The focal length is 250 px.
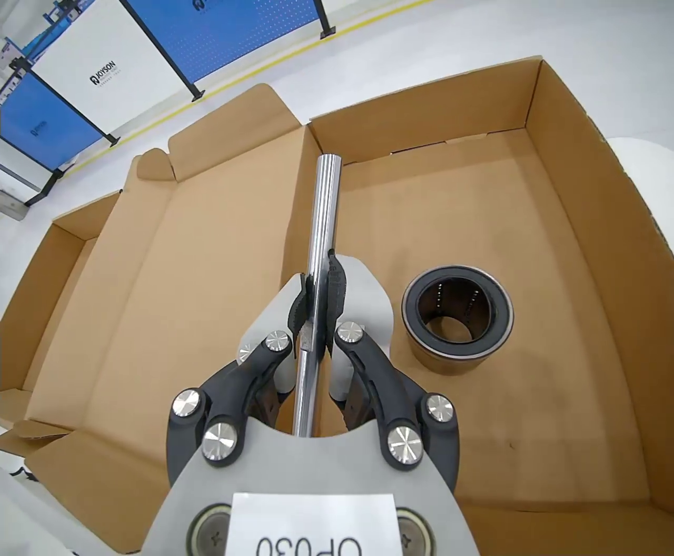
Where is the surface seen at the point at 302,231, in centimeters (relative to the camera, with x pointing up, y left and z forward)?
(4.2, 2.0, 21.2)

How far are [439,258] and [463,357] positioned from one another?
11.4 cm

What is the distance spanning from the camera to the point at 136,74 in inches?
88.93

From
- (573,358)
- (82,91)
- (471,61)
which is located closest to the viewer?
(573,358)

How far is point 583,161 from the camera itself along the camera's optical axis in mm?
159

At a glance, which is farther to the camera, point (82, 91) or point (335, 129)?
point (82, 91)

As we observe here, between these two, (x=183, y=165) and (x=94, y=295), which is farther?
(x=183, y=165)

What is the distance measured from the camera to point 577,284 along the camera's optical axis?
0.551ft

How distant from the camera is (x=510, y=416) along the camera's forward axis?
157mm

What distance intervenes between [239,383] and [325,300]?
6.1 cm

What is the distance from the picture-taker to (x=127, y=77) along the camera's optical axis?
2271mm

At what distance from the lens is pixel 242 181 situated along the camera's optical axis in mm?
264

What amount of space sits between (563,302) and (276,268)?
0.207m

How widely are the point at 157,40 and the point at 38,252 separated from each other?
285.1cm

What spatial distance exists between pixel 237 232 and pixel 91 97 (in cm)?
363.4

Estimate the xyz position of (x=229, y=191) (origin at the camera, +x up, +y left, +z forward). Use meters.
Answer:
(0.098, 0.102, 0.268)

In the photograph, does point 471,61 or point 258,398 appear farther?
point 471,61

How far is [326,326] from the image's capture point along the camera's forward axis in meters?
0.128

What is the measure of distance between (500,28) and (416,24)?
1.869 feet

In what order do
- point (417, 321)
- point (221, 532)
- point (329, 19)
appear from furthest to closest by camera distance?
point (329, 19), point (417, 321), point (221, 532)

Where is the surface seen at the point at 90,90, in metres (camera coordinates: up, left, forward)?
(1.947, 2.334, 2.311)

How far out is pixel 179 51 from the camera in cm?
215.0

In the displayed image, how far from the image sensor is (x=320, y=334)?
0.419ft
